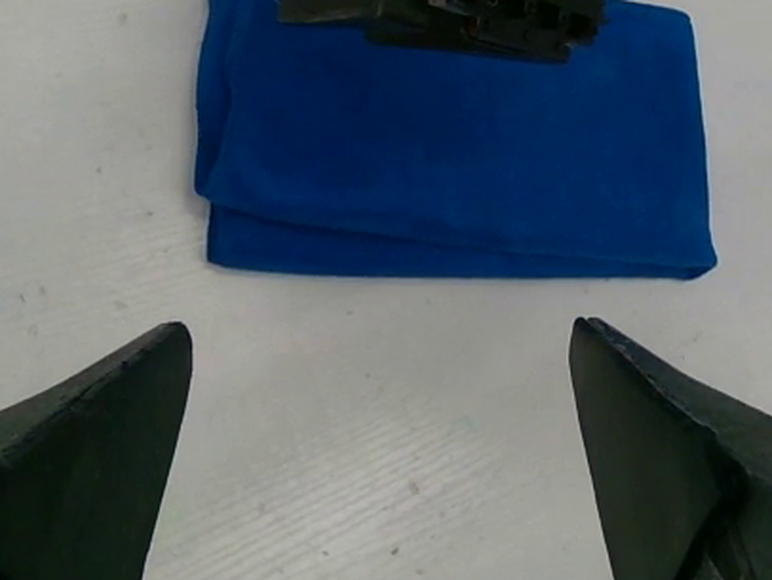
Question: Give the straight-line distance between the blue cloth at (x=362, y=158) and the tool tip. Tell me briefly.
Answer: About 21.8 cm straight-line.

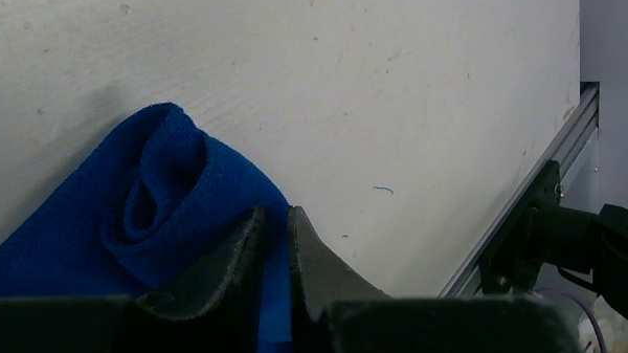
Question: Give the straight-line distance between the blue cloth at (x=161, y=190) and the tool tip. Tell me briefly.
Answer: About 4.1 cm straight-line.

